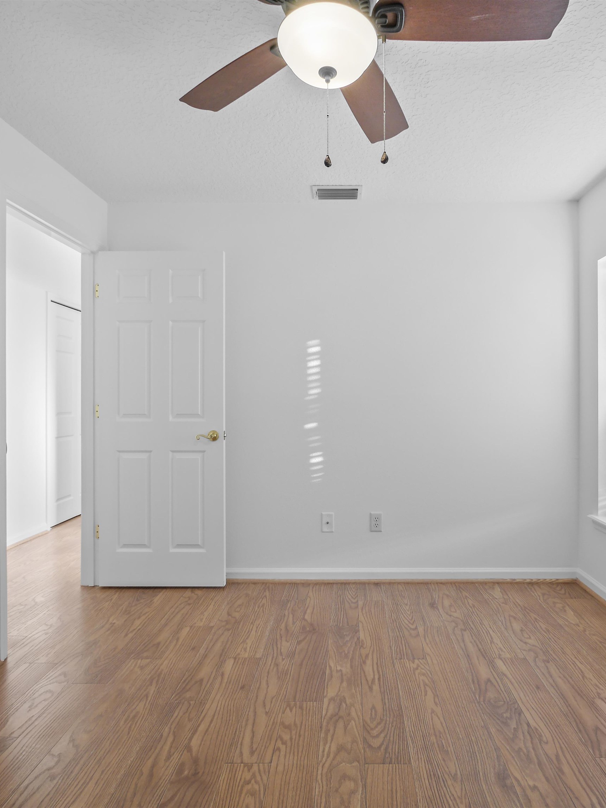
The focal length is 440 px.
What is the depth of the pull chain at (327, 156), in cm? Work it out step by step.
Edge pixels: (328, 87), (328, 167)
True size ≈ 21.0 cm
Size in pixels = 167 - 87 = 80 px
Depth = focal length × true size / size in pixels = 440 × 21.0 / 80 = 115.5 cm
